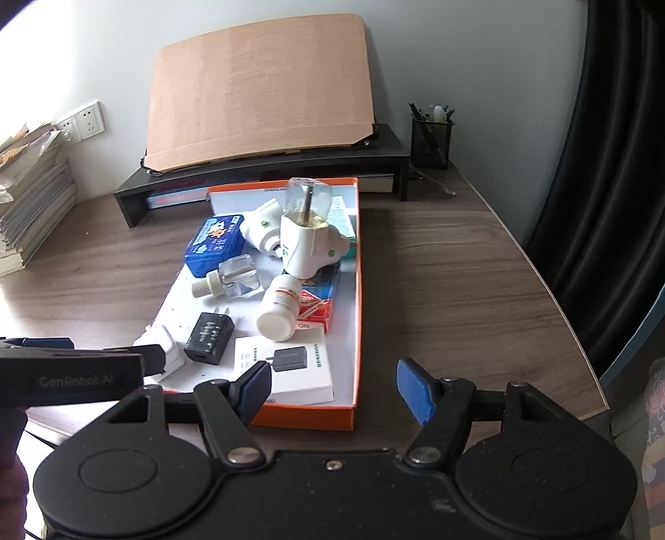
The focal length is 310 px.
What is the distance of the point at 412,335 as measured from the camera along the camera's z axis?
284 mm

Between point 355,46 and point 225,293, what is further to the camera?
point 355,46

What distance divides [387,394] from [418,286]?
13.3 centimetres

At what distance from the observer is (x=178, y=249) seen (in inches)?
15.96

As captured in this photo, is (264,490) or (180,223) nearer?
(264,490)

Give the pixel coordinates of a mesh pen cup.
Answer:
(430, 139)

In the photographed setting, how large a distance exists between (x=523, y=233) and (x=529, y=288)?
0.561m

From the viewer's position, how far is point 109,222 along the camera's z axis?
50.6 cm

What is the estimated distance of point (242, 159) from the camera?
1.410 feet

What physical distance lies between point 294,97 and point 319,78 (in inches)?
2.08

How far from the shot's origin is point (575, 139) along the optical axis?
476 millimetres

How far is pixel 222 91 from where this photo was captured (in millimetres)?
412

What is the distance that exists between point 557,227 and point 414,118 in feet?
1.515

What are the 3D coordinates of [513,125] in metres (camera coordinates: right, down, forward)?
(0.412, -0.380, 0.548)

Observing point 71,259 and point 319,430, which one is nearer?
point 319,430

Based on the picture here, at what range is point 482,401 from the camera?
83 mm

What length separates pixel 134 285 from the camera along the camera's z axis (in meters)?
0.357

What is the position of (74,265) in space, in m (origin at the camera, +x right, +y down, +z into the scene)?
(-0.461, -0.047, 0.410)
